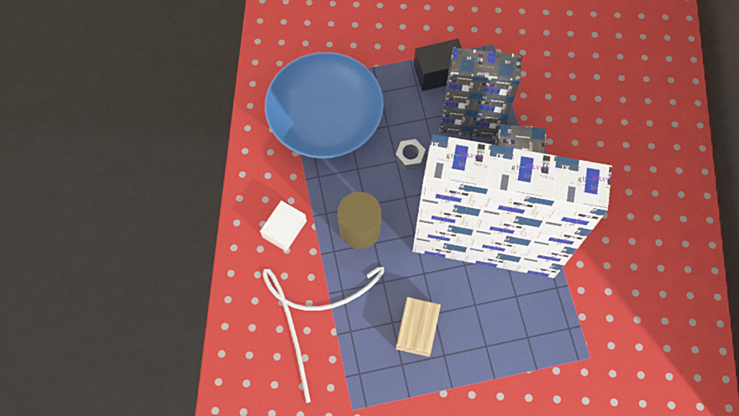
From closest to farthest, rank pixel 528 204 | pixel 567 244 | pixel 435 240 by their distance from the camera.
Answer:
pixel 528 204 → pixel 567 244 → pixel 435 240

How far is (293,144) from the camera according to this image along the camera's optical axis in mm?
1188

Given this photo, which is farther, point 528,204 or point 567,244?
point 567,244

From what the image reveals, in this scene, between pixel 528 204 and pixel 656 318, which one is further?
pixel 656 318

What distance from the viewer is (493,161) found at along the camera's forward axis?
35.38 inches

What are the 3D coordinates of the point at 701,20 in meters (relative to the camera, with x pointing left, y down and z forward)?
(-0.558, -0.315, 1.356)

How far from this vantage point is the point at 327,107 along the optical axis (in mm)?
1229

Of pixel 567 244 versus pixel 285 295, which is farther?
pixel 285 295

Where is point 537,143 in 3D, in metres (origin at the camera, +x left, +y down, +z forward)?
(-0.234, -0.090, 1.127)

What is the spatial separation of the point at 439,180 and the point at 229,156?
1.400 ft

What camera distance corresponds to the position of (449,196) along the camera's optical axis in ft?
3.06

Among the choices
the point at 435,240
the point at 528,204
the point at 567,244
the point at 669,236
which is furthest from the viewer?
the point at 669,236

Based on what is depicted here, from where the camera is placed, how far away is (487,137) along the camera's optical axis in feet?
3.97

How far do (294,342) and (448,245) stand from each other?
247 mm

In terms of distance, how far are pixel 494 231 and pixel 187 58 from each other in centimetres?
144.7

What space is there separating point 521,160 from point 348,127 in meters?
0.38

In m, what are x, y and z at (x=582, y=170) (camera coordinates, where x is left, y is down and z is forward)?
(-0.236, -0.042, 0.894)

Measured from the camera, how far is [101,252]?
2.03m

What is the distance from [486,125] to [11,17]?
65.35 inches

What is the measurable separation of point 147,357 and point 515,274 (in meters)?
1.12

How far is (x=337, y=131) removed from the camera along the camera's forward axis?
3.986 feet

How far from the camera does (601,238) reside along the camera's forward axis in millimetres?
1158

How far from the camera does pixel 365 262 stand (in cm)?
114.8
